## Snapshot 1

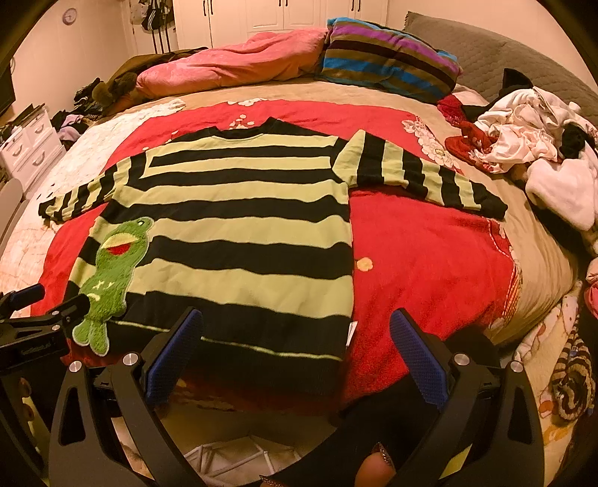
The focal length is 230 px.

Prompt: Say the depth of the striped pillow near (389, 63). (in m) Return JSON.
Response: {"value_m": 0.664}

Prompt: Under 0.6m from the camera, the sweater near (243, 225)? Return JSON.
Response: {"value": true}

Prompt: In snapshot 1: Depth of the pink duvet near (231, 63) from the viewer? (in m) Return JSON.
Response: {"value_m": 0.681}

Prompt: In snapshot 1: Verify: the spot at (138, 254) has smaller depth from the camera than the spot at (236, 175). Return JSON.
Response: {"value": true}

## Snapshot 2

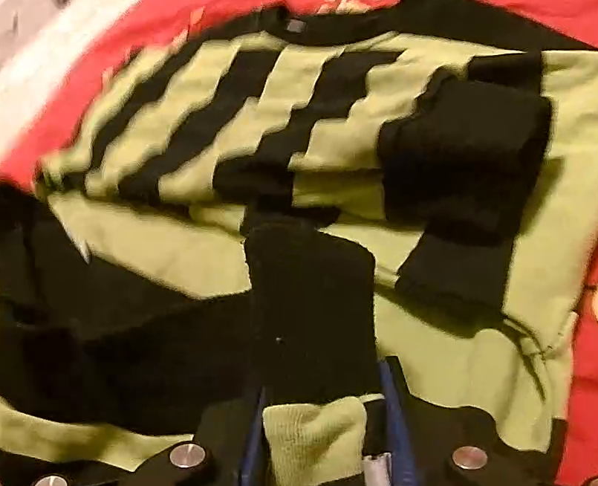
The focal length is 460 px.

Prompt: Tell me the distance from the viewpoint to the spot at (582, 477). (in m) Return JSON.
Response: {"value_m": 0.110}

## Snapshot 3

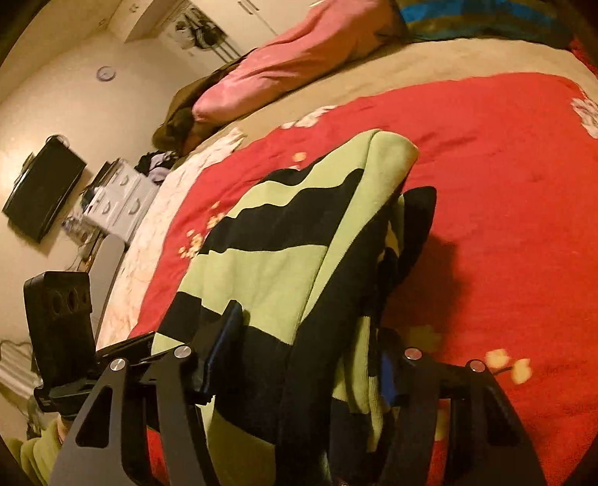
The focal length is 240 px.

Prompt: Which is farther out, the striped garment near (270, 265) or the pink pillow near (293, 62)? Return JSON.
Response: {"value": "pink pillow"}

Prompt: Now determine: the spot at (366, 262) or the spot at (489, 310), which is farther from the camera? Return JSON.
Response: {"value": "spot at (489, 310)"}

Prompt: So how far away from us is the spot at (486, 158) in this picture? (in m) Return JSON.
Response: {"value_m": 0.159}

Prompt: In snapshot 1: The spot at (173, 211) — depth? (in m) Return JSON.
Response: {"value_m": 0.316}

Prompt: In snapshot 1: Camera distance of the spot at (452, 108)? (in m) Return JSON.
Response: {"value_m": 0.642}

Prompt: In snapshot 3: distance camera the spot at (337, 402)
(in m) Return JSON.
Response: {"value_m": 0.069}

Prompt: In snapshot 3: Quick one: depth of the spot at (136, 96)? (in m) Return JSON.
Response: {"value_m": 1.723}

